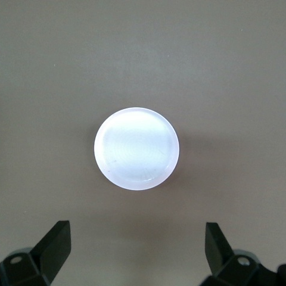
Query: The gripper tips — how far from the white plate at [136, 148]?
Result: 35.8 cm
